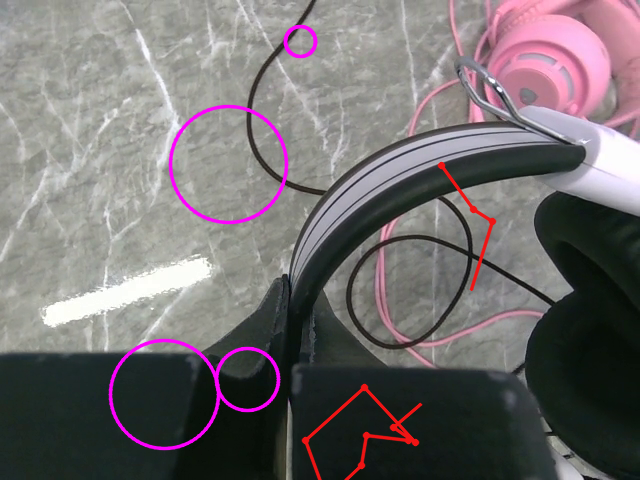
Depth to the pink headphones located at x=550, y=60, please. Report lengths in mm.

329 mm.

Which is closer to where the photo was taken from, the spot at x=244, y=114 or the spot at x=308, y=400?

The spot at x=308, y=400.

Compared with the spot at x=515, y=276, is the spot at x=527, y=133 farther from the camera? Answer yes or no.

No.

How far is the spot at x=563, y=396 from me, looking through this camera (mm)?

168 mm.

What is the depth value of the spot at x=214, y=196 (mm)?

345 mm.

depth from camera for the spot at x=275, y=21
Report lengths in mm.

378 mm.

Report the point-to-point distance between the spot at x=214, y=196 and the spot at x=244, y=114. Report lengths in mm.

82 mm.

